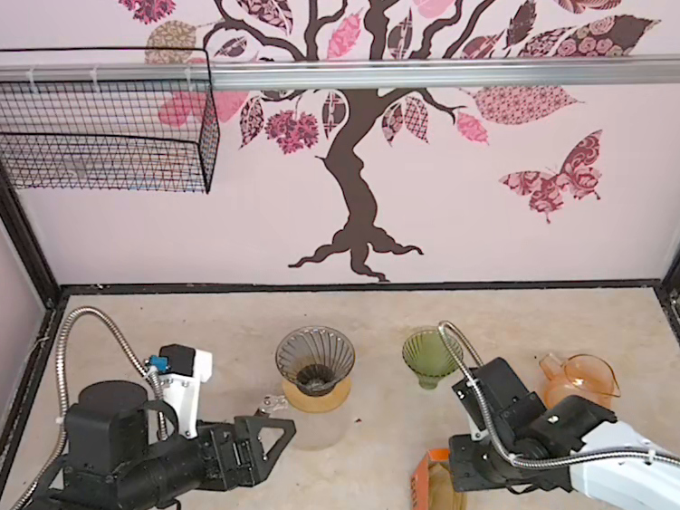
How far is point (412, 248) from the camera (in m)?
1.234
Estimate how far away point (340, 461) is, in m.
1.005
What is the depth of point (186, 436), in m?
0.642
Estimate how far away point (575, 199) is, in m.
1.165
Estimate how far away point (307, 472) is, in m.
0.987
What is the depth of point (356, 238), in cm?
120.7
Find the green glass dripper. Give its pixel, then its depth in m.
(433, 354), 1.068 m
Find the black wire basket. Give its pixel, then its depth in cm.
(11, 118), 95.9 cm
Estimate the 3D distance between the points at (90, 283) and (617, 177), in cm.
98.2
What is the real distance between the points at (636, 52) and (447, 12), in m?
0.288
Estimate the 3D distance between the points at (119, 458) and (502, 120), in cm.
79.8
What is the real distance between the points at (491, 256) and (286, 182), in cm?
41.5
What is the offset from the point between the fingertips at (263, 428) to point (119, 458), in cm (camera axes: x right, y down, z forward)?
-10.1, 0.5, -17.6
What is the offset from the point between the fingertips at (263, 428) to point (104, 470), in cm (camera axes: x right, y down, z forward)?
-11.0, 1.2, -18.9
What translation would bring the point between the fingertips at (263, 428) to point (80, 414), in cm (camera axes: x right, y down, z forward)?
-12.7, -3.5, -19.6
